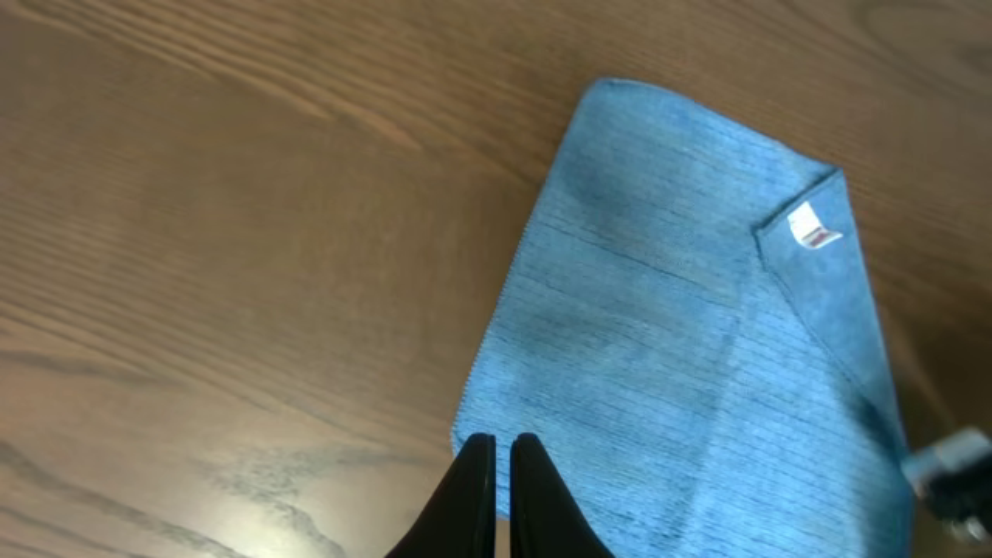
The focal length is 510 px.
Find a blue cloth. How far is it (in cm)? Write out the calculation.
Location: (684, 351)
Endpoints: (509, 276), (896, 412)
Size in pixels = sqrt((896 - 509)**2 + (412 - 276)**2) = 410 px
Actual size ~ 28.2 cm
Depth = focal length * actual size / size in pixels = 510 * 28.2 / 410 = 35.1 cm
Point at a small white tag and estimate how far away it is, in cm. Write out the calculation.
Location: (811, 233)
Endpoints: (792, 211), (825, 244)
Size in pixels = sqrt((825 - 792)**2 + (244 - 211)**2) = 47 px
Actual size ~ 3.3 cm
Depth = focal length * actual size / size in pixels = 510 * 3.3 / 47 = 35.8 cm
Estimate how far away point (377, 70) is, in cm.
33.9
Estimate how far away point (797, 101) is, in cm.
38.5
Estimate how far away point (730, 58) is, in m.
0.38
